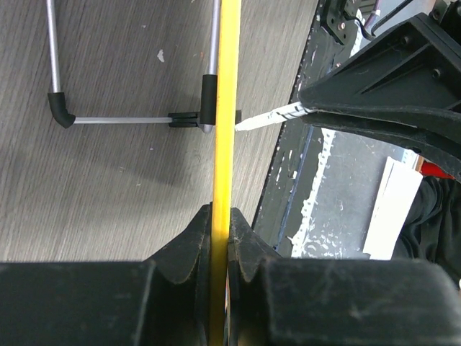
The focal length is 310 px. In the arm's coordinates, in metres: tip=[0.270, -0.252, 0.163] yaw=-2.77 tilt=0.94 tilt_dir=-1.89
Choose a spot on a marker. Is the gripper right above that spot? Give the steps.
Marker: at (292, 111)
Spot straight below the gripper: (103, 169)
Error right in the picture: about 0.089 m
Error up in the picture: about 0.047 m
Picture right, in the arm's axes = (cos(yaw), sin(yaw)) = (cos(-2.77), sin(-2.77)) = (-0.932, -0.363)
Picture up, in the arm's axes = (-sin(yaw), cos(yaw)) = (0.363, -0.932)
Move = error right * picture right + error up * picture up = 0.089 * (-0.932, -0.363) + 0.047 * (0.363, -0.932) = (-0.066, -0.076) m
New position = tip + move = (0.270, -0.252) + (-0.066, -0.076) = (0.204, -0.328) m
Length of the move = sqrt((-0.066)^2 + (-0.076)^2) = 0.101 m
Lined up (within 0.02 m)? 0.101 >= 0.02, so no
